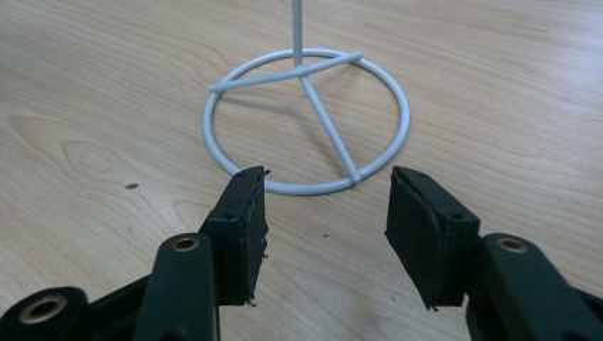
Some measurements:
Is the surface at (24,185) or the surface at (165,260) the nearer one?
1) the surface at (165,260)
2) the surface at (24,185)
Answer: 1)
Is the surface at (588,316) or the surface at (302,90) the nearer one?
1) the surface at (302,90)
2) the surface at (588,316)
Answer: 2)
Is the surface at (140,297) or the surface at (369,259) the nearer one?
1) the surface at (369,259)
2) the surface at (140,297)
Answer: 2)
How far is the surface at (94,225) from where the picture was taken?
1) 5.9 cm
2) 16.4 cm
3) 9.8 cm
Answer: 2)
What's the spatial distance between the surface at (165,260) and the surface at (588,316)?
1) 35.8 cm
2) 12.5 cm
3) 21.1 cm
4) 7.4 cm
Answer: 4)
